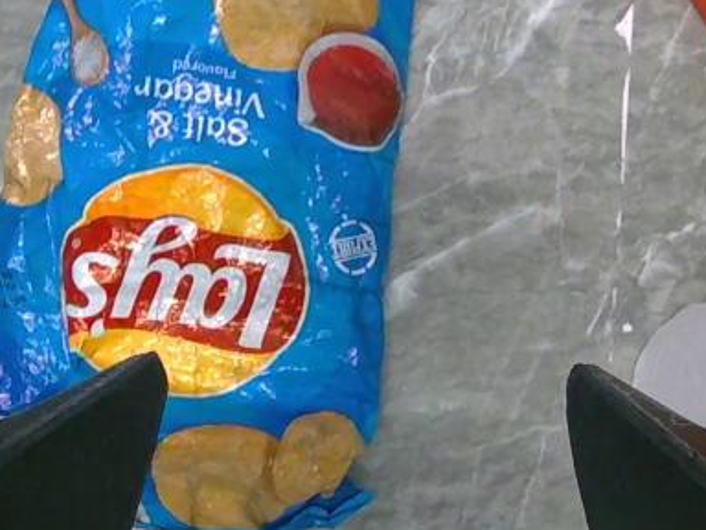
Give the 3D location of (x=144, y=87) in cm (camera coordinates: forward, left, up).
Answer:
(30.1, 8.5, 7.2)

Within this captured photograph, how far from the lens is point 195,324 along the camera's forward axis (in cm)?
30.4

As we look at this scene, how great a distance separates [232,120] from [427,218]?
106mm

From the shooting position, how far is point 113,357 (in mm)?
298

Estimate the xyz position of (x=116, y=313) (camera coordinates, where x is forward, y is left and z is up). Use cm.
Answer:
(29.8, 9.6, -2.0)

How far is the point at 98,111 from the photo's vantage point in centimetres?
30.1

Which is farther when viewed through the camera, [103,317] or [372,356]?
[372,356]

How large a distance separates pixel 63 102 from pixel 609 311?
274 millimetres

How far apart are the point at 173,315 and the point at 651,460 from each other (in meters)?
0.236

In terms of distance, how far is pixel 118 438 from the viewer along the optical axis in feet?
0.418

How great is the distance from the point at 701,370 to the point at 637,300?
64 mm

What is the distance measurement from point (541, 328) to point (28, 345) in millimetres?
234

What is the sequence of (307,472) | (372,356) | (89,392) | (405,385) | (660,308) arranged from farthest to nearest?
1. (660,308)
2. (405,385)
3. (372,356)
4. (307,472)
5. (89,392)

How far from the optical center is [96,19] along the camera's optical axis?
0.299 m

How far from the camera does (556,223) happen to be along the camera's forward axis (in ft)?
1.198

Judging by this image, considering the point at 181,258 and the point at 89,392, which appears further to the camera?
the point at 181,258

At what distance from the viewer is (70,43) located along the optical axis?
302 millimetres

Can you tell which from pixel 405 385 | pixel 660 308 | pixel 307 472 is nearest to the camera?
pixel 307 472

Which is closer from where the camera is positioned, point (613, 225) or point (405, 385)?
point (405, 385)

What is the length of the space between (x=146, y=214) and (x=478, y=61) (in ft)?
0.603

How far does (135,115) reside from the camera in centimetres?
30.3

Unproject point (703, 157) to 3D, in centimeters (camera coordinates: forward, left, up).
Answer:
(38.3, -19.1, 5.9)

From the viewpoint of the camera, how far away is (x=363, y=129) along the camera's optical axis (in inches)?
12.84
